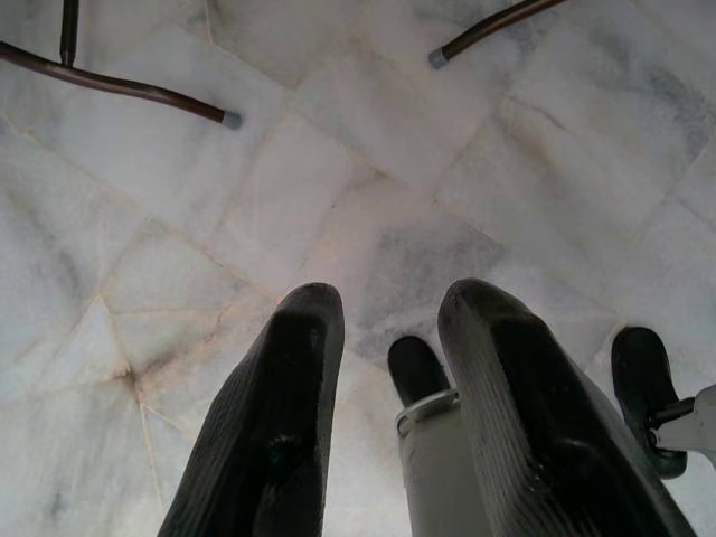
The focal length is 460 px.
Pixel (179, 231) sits 72.0 centimeters from the camera.
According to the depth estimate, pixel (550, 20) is 70.9 centimeters from the camera.
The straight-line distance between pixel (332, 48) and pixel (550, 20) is 34.6 centimeters.
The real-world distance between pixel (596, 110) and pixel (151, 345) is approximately 77.1 centimeters.
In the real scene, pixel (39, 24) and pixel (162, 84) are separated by 28.0 centimeters, point to point.
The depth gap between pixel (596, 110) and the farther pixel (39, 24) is 12.1 centimeters.
